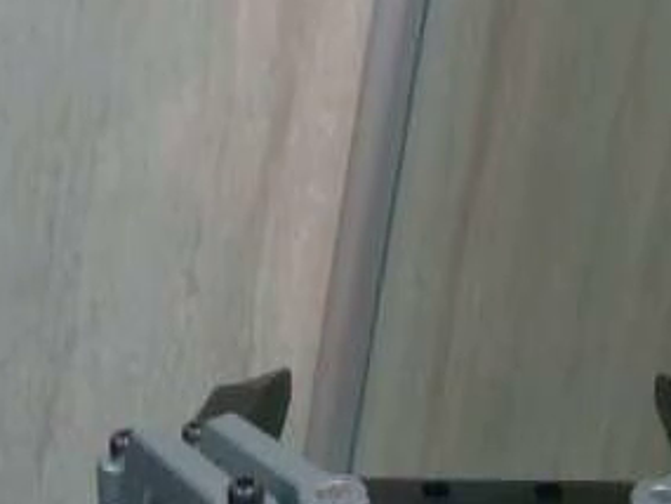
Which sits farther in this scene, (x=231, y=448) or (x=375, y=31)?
(x=375, y=31)

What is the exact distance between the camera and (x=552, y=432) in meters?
0.59

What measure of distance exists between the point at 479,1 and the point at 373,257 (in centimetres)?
20.8

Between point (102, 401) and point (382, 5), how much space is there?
354 mm

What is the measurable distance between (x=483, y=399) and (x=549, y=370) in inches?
2.82

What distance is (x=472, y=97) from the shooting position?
663 mm

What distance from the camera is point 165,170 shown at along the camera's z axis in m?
0.65

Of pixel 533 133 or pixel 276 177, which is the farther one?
pixel 276 177

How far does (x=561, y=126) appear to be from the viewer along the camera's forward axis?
23.20 inches

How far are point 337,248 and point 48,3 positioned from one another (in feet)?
1.01

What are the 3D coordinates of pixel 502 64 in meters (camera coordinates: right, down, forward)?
(0.143, -0.120, 0.637)

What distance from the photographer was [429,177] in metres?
0.70

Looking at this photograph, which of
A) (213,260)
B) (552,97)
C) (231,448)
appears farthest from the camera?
(213,260)

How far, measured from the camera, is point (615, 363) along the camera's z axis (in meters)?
0.55

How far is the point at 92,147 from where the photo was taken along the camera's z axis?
0.61 m

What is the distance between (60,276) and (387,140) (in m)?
0.29

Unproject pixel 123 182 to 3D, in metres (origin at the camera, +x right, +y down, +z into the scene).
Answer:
(-0.165, -0.043, 0.635)

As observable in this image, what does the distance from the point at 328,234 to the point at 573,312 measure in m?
0.26

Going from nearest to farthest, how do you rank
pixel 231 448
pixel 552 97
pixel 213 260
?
pixel 231 448 → pixel 552 97 → pixel 213 260

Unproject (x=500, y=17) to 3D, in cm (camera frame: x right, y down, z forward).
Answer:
(14.2, -15.1, 64.0)

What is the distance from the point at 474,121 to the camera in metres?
0.66

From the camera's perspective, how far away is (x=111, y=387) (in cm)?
67.6

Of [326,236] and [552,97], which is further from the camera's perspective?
[326,236]
